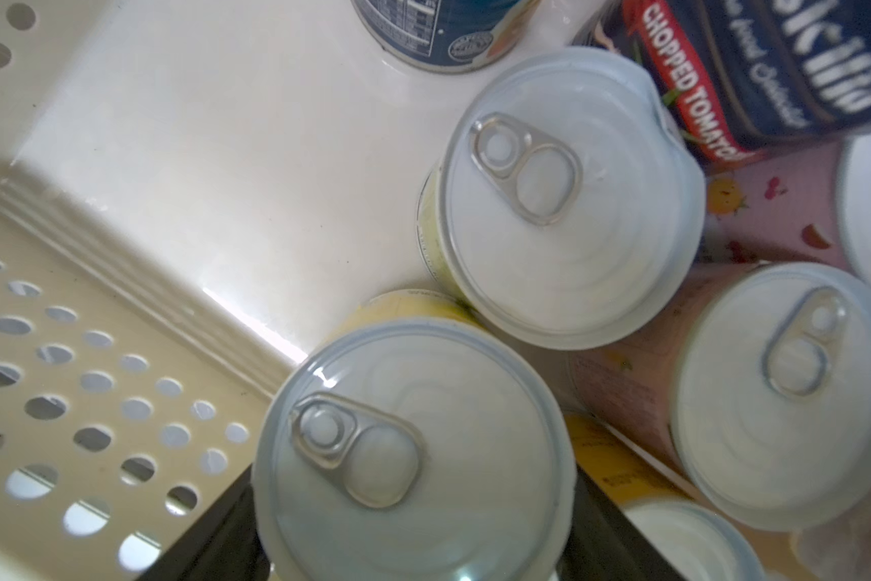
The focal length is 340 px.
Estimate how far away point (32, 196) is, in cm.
13.5
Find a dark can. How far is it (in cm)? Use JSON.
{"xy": [754, 77], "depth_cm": 7.9}
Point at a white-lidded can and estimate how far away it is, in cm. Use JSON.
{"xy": [411, 420], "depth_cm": 7.7}
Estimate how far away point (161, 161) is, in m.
0.140
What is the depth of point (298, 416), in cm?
7.7
